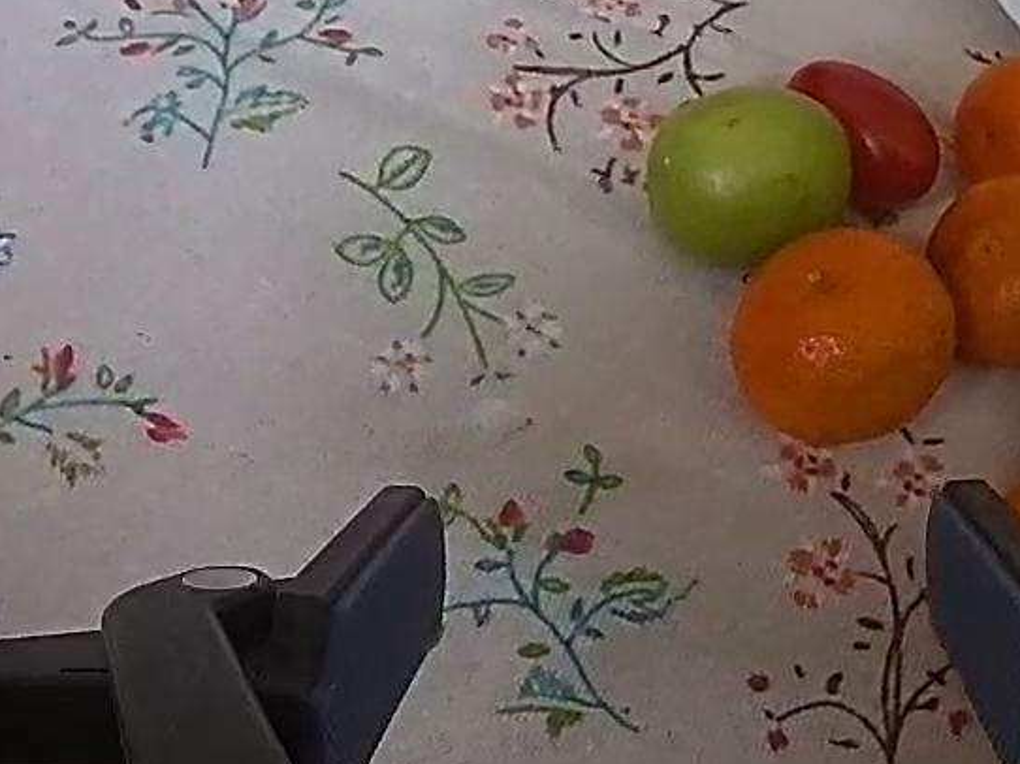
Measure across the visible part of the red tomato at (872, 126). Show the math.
True size ~ 2.8 cm
Edge pixels: (838, 61), (911, 201)
Apparent size = sqrt((911 - 838)**2 + (201 - 61)**2) = 158 px
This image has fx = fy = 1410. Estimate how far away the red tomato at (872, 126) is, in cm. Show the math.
Depth = focal length * true size / apparent size = 1410 * 2.8 / 158 = 25.0 cm
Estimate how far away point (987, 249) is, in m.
0.220
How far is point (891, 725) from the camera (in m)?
0.191
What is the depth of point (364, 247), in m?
0.225
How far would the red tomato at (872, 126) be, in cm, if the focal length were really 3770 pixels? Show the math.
Depth = focal length * true size / apparent size = 3770 * 2.8 / 158 = 66.8 cm
